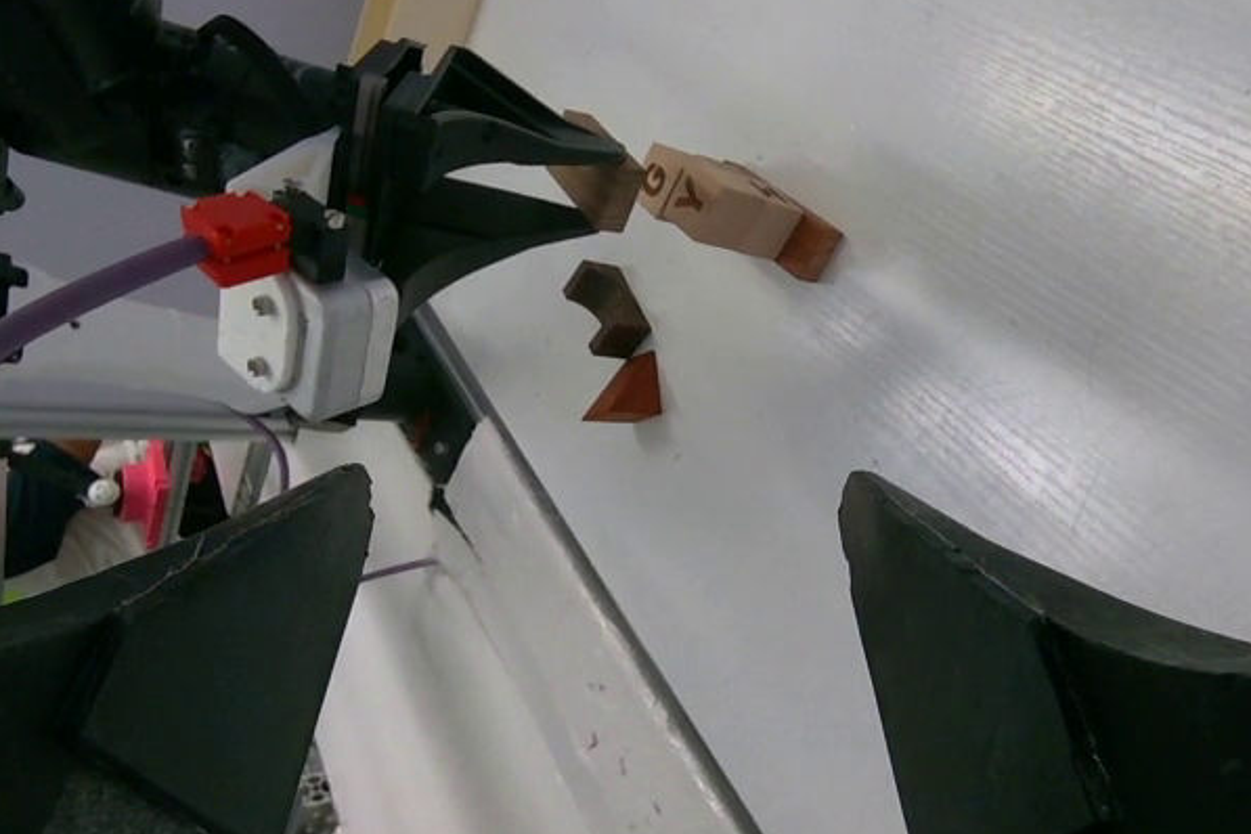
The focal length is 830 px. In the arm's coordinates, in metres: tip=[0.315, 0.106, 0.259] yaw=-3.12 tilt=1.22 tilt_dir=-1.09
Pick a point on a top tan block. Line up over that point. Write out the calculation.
Top tan block: at (684, 187)
Spot straight below the gripper: (1130, 488)
Error right in the image ≈ -0.157 m
Error up in the image ≈ 0.141 m
Image right, in the arm's axes = (cos(yaw), sin(yaw)) = (cos(-3.12), sin(-3.12)) = (-1.000, -0.022)
Image up, in the arm's axes = (-sin(yaw), cos(yaw)) = (0.022, -1.000)
Move = error right × image right + error up × image up = -0.157 × (-1.000, -0.022) + 0.141 × (0.022, -1.000) = (0.160, -0.138) m
New position = tip + move = (0.315, 0.106) + (0.160, -0.138) = (0.475, -0.032) m
Distance to move = √(0.160² + (-0.138)²) = 0.211 m
Lined up before the move (within 0.02 m)? 0.211 ≥ 0.02, so no
